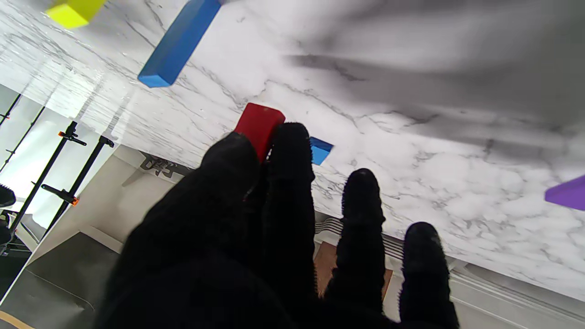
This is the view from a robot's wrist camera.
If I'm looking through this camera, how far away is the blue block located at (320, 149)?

Somewhere near 0.201 m.

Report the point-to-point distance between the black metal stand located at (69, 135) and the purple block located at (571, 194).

Straight line: 1.583 m.

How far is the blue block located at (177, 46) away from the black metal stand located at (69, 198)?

Estimated: 1.035 m.

